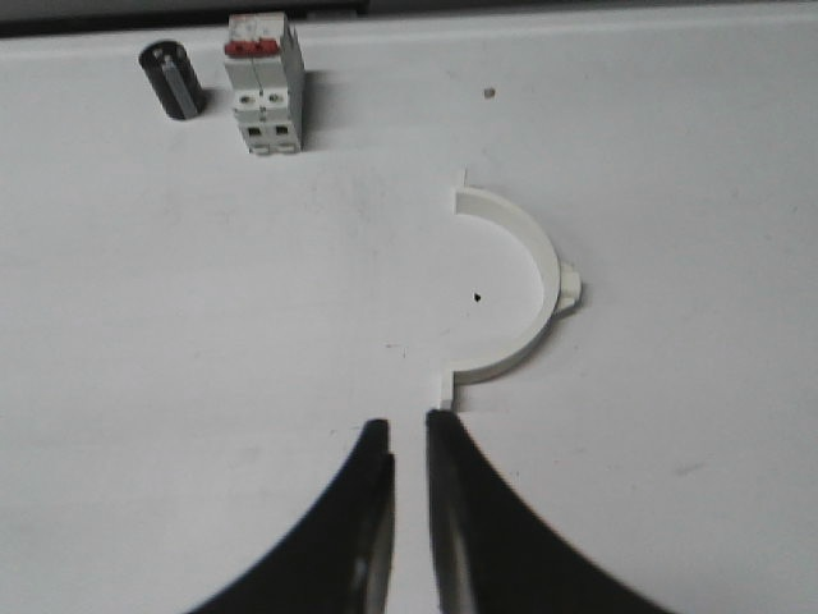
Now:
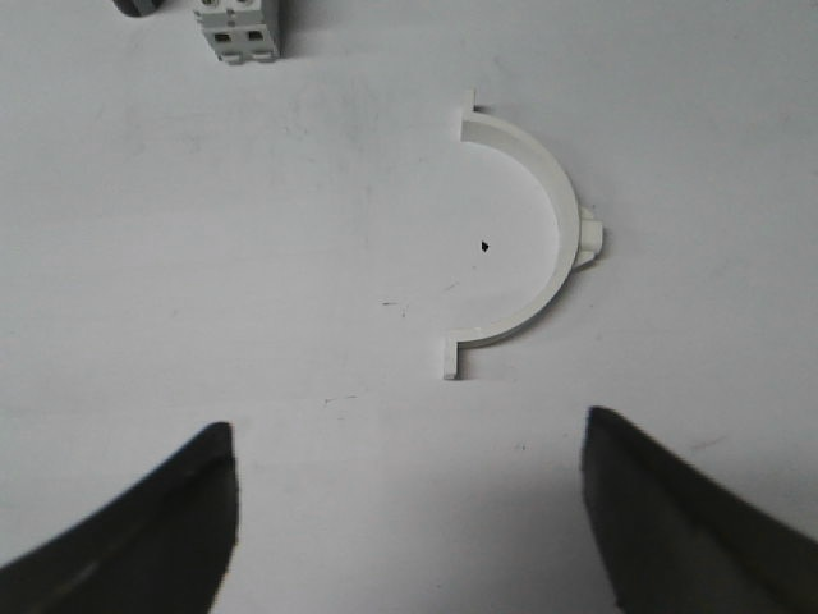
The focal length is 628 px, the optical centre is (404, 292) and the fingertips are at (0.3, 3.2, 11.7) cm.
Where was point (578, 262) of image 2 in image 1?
[560, 306]
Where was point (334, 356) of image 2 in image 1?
[340, 391]
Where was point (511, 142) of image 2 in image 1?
[499, 212]
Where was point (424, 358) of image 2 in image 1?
[423, 392]
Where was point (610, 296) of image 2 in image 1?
[591, 338]
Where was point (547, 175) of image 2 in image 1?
[531, 239]
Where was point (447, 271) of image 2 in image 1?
[444, 318]
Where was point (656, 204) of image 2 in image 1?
[627, 262]
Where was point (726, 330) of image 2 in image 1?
[697, 368]
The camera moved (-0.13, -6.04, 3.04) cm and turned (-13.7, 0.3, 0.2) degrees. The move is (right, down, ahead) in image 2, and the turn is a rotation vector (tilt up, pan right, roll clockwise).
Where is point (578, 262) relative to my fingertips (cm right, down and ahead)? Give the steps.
Match in image 1: (560, 306)
Lens distortion: small
Corrected for the turn = (560, 306) rotated by (13.7, -0.3, -0.2) degrees = (560, 153)
Parallax in y = 153 - 262 = -109 px
Pixels from centre = 153 - 292 = -139 px
Depth = (focal length * move down - pixels from centre * move ahead) / parallax = (628 * (-6.04) - (-139) * 3.04) / (-109) = (-3793.12 - (-422.56)) / (-109) = -3370.56 / (-109) = 30.9 cm
Right of the camera = (x - centre x) * depth / focal length = (578 - 404) * 30.9 / 628 = 8.6 cm
Down from the camera = (y - centre y) * depth / focal length = (262 - 292) * 30.9 / 628 = -1.5 cm
From the fingertips = (right, down, depth) - fingertips = (8.6, -1.5, 30.9) - (0.3, 3.2, 11.7) = (8.3, -4.7, 19.2) cm
Between the fingers? no
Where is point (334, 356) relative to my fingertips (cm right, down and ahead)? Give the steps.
Match in image 1: (340, 391)
Lens distortion: small
Corrected for the turn = (340, 391) rotated by (13.7, -0.3, -0.2) degrees = (337, 240)
Parallax in y = 240 - 356 = -116 px
Pixels from centre = 240 - 292 = -52 px
Depth = (focal length * move down - pixels from centre * move ahead) / parallax = (628 * (-6.04) - (-52) * 3.04) / (-116) = (-3793.12 - (-158.08)) / (-116) = -3635.04 / (-116) = 31.3 cm
Right of the camera = (x - centre x) * depth / focal length = (334 - 404) * 31.3 / 628 = -3.5 cm
Down from the camera = (y - centre y) * depth / focal length = (356 - 292) * 31.3 / 628 = 3.2 cm
From the fingertips = (right, down, depth) - fingertips = (-3.5, 3.2, 31.3) - (0.3, 3.2, 11.7) = (-3.8, 0.0, 19.6) cm
Between the fingers? no
